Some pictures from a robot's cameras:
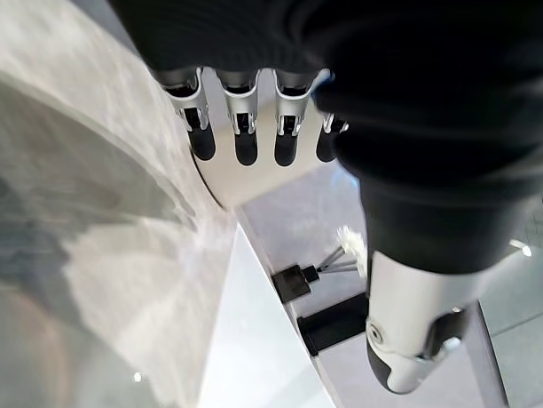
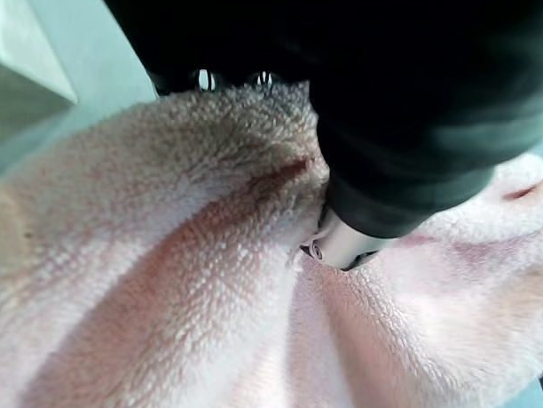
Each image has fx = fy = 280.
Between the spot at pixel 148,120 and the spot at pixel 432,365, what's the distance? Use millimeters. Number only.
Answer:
136
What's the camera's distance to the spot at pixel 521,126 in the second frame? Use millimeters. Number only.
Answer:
52
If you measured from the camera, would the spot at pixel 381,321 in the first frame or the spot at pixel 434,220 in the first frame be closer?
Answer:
spot at pixel 434,220 in the first frame
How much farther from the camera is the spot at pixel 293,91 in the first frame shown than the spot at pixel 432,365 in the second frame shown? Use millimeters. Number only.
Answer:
40
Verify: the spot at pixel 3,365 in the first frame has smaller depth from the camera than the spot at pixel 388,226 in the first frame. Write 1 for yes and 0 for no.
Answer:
0
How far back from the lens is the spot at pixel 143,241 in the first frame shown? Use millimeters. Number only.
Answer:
179
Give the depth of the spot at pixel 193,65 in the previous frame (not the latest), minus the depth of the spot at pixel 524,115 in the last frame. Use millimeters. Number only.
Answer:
31
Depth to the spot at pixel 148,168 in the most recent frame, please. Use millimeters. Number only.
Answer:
102
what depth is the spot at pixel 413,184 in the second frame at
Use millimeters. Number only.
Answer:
64
